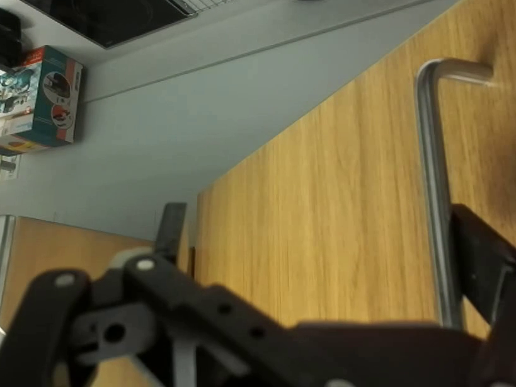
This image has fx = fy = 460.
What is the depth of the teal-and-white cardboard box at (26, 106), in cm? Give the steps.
Physical size ≈ 29.2 cm
Edge pixels: (18, 154), (36, 49)
Size in the image = sqrt((36 - 18)^2 + (154 - 49)^2) = 107 px
Distance = focal length * physical size / size in the image = 460 * 29.2 / 107 = 125.5 cm
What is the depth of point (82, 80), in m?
1.318
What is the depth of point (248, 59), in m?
1.041
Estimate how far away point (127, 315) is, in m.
0.113
